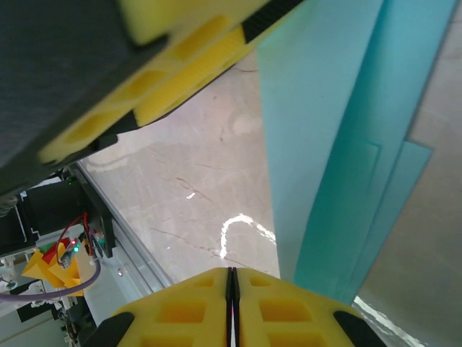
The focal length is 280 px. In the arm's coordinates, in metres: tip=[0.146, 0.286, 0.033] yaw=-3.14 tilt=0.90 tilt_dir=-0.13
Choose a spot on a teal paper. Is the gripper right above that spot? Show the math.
Teal paper: pixel (411, 25)
Going straight down, the gripper lands at: (282, 252)
Offset right in the picture ≈ 0.031 m
Offset up in the picture ≈ 0.073 m
Picture right, in the arm's axes = (cos(yaw), sin(yaw)) = (cos(-3.14), sin(-3.14)) = (-1.000, -0.002)
Picture up, in the arm's axes = (-sin(yaw), cos(yaw)) = (0.002, -1.000)
Move = offset right × picture right + offset up × picture up = 0.031 × (-1.000, -0.002) + 0.073 × (0.002, -1.000) = (-0.031, -0.073) m
Target = tip + move = (0.146, 0.286) + (-0.031, -0.073) = (0.115, 0.213) m
Length of the move = √((-0.031)² + (-0.073)²) = 0.079 m
Lined up (within 0.02 m)? 0.079 ≥ 0.02, so no
